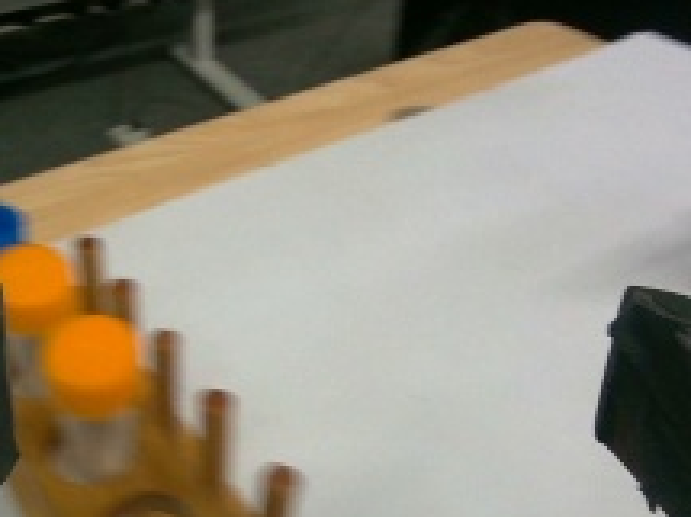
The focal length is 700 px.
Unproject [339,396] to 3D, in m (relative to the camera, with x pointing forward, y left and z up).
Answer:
(0.299, 0.004, -0.059)

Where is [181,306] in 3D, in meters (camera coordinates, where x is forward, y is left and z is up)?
(0.327, 0.079, -0.023)

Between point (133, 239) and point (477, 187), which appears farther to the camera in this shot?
point (477, 187)

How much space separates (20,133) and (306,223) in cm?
142.2

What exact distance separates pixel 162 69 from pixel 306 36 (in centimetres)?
47.0

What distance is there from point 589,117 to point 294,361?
0.318m

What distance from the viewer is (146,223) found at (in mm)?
375

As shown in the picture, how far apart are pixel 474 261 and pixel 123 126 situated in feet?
4.616

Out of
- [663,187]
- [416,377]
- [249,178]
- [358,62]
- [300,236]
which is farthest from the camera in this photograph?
[358,62]

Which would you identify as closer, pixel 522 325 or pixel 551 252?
pixel 522 325

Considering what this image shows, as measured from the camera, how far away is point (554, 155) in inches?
18.71

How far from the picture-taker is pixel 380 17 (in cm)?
228.3

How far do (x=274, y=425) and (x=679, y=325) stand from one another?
218 mm

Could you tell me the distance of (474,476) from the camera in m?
0.277

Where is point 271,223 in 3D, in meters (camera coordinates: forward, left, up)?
(0.386, 0.042, 0.019)

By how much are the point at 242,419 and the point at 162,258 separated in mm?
110

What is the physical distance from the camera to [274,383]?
0.980 ft

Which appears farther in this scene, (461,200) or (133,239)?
(461,200)

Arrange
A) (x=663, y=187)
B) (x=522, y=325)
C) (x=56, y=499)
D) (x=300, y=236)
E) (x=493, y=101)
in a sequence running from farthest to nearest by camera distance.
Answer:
(x=493, y=101), (x=663, y=187), (x=300, y=236), (x=522, y=325), (x=56, y=499)

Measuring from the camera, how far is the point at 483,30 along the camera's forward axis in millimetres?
1610

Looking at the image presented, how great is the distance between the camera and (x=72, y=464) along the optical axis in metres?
0.155

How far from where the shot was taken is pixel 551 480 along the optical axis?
0.280m

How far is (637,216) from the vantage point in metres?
0.430
